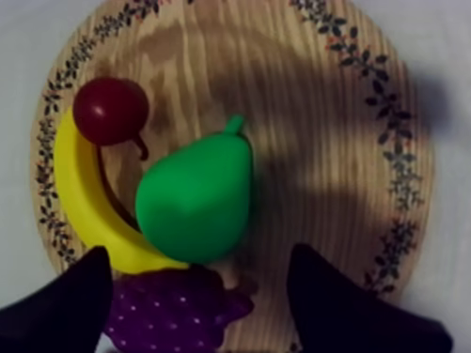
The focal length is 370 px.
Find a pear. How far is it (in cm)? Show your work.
Pixel: (193, 195)
Endpoints: (144, 235), (251, 173)
Apparent span = √((251 − 144)² + (235 − 173)²) = 124 px
Real span ≈ 7.0 cm
Depth = focal length × real span / apparent span = 370 × 7.0 / 124 = 20.9 cm
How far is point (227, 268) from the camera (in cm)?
24.2
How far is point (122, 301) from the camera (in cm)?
21.6
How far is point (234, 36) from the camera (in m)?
0.229
